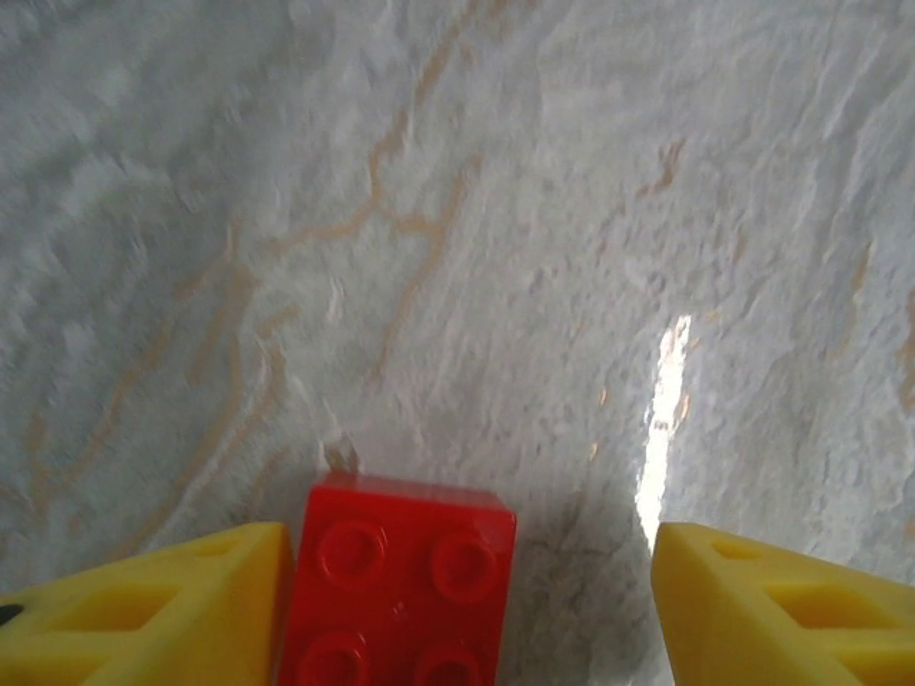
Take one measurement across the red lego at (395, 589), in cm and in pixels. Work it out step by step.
True size ≈ 3.1 cm
Edge pixels: (296, 576), (505, 605)
Size in pixels = √((505 − 296)² + (605 − 576)²) = 211 px
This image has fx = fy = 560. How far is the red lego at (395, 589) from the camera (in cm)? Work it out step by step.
Distance from the camera = focal length × true size ÷ size in pixels = 560 × 3.1 ÷ 211 = 8.2 cm
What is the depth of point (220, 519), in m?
0.10
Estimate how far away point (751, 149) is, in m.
0.12
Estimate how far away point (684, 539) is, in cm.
8.1
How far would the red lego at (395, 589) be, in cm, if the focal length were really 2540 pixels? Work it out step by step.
Distance from the camera = focal length × true size ÷ size in pixels = 2540 × 3.1 ÷ 211 = 37.3 cm
